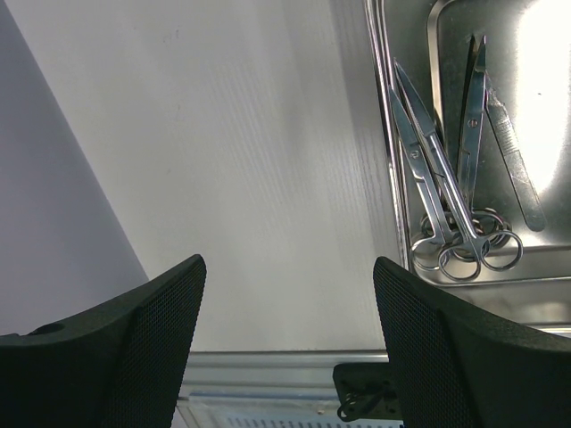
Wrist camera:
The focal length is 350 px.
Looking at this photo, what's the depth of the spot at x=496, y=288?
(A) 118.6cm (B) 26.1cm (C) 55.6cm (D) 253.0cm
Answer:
(B)
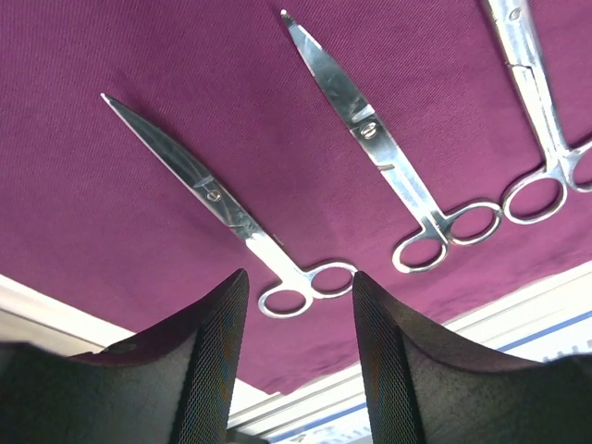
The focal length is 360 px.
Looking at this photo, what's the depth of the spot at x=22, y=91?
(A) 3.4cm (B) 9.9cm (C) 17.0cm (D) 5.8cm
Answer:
(B)
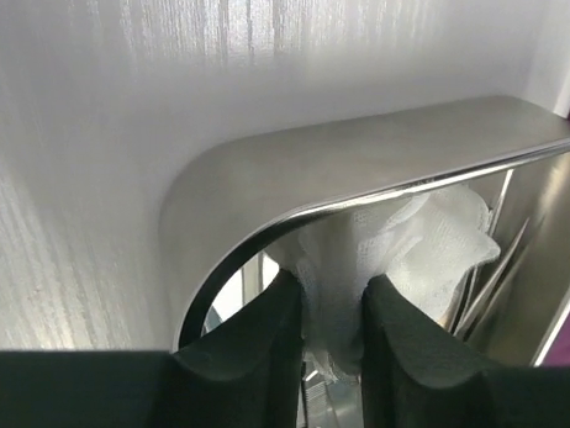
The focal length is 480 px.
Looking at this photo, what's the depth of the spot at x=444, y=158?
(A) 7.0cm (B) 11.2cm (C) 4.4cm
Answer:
(B)
